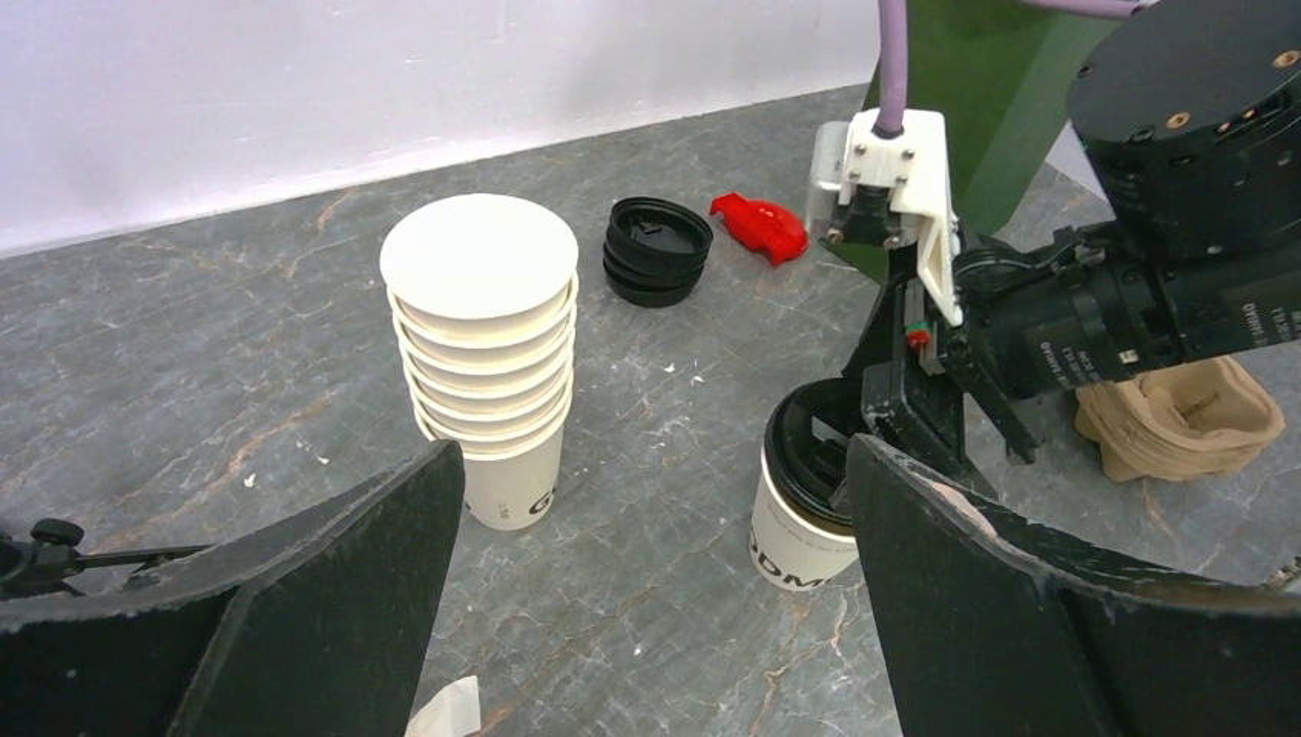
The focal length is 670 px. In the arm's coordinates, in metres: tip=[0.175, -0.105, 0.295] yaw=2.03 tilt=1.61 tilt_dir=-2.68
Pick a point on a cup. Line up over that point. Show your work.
Cup: pixel (801, 545)
Spot straight below the gripper: below the picture
Error right in the picture ~ 0.098 m
Error up in the picture ~ 0.086 m
Picture right, in the arm's axes = (cos(yaw), sin(yaw)) = (cos(2.03), sin(2.03)) = (-0.443, 0.896)
Picture up, in the arm's axes = (-sin(yaw), cos(yaw)) = (-0.896, -0.443)
Move = error right * picture right + error up * picture up = 0.098 * (-0.443, 0.896) + 0.086 * (-0.896, -0.443) = (-0.120, 0.050) m
Target = tip + move = (0.175, -0.105) + (-0.120, 0.050) = (0.055, -0.055) m
Distance to move = sqrt((-0.120)**2 + 0.050**2) = 0.130 m
Lined up before moving (within 0.02 m)? 0.130 >= 0.02, so no
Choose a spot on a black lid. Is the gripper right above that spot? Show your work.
Black lid: pixel (815, 421)
Spot straight below the gripper: below the picture
Error right in the picture ~ 0.101 m
Error up in the picture ~ 0.134 m
Picture right, in the arm's axes = (cos(yaw), sin(yaw)) = (cos(2.03), sin(2.03)) = (-0.443, 0.896)
Picture up, in the arm's axes = (-sin(yaw), cos(yaw)) = (-0.896, -0.443)
Move = error right * picture right + error up * picture up = 0.101 * (-0.443, 0.896) + 0.134 * (-0.896, -0.443) = (-0.165, 0.031) m
Target = tip + move = (0.175, -0.105) + (-0.165, 0.031) = (0.010, -0.074) m
Distance to move = sqrt((-0.165)**2 + 0.031**2) = 0.168 m
Lined up (within 0.02 m)? 0.168 >= 0.02, so no
